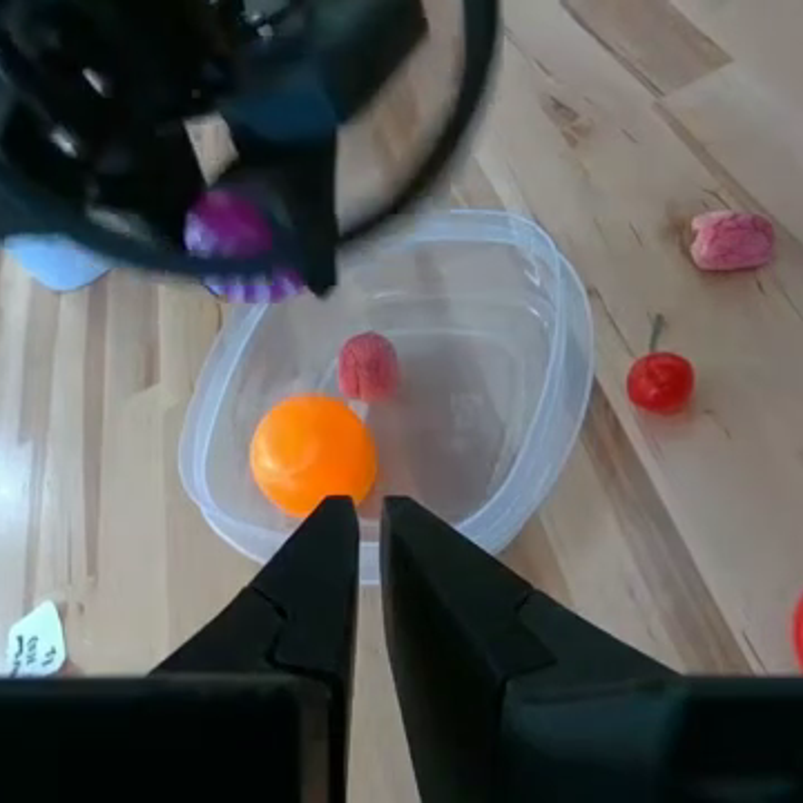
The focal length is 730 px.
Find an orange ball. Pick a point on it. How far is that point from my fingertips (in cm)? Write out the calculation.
Where the fingertips would meet: at (380, 534), depth ≈ 11.0 cm
Orange ball: at (311, 453), depth ≈ 29.5 cm
Ahead = object depth − fingertip depth = 29.5 − 11.0 = 18.5 cm
Right of the fingertips ≈ -1.1 cm
Down from the fingertips ≈ -0.1 cm
Distance = √(ahead² + right² + down²) = √(18.5² + (-1.1)² + (-0.1)²) = 18.5 cm
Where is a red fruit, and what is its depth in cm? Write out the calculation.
Location: (661, 371)
Edges: (660, 353), (660, 413)
Size in pixels = 413 − 353 = 60 px
Real size ≈ 2.3 cm
Depth = focal length × real size / size in pixels = 730 × 2.3 / 60 = 28.0 cm
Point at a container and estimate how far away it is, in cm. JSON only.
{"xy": [465, 288], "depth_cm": 35.7}
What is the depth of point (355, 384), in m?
0.34
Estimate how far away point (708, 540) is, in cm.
24.6
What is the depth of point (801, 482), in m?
0.24
